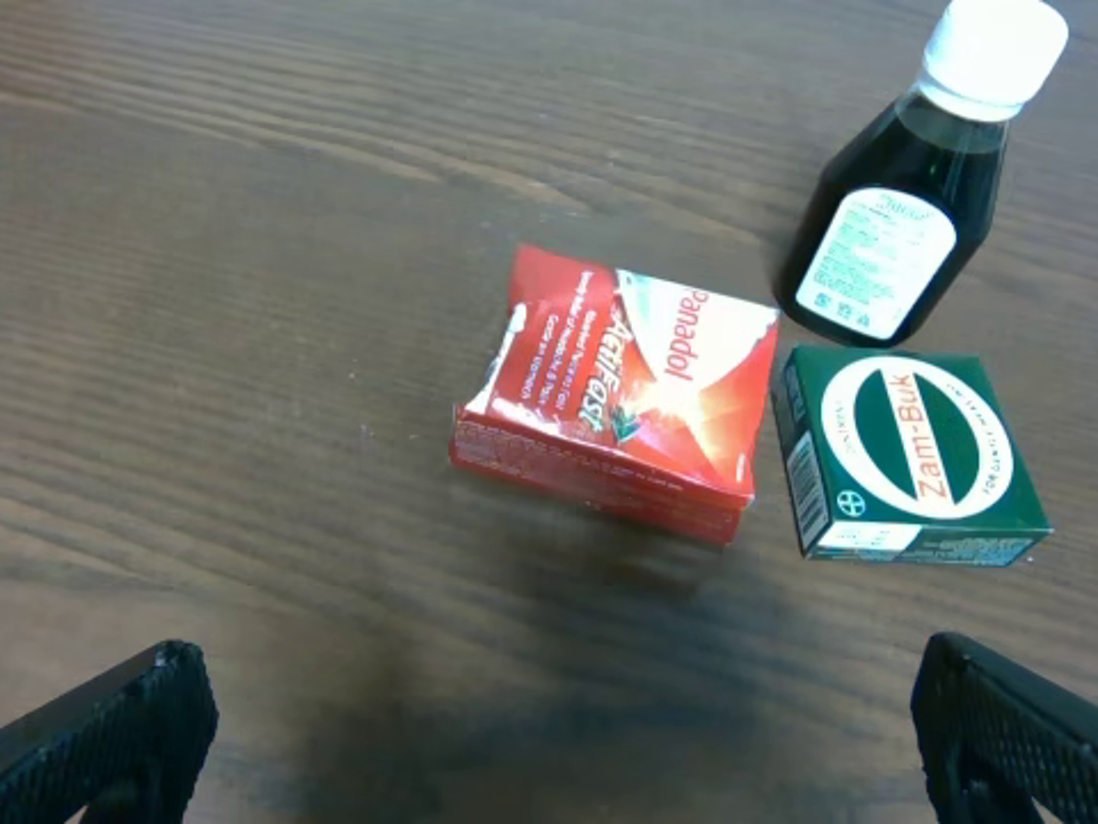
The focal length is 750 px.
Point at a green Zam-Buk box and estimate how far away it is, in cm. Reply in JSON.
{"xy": [909, 472], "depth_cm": 21.0}
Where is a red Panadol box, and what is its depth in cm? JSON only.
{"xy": [614, 413], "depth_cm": 20.6}
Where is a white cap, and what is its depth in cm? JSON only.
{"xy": [1000, 37], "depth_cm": 18.6}
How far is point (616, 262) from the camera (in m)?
0.282
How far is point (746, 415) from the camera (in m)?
0.211
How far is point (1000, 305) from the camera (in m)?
0.285
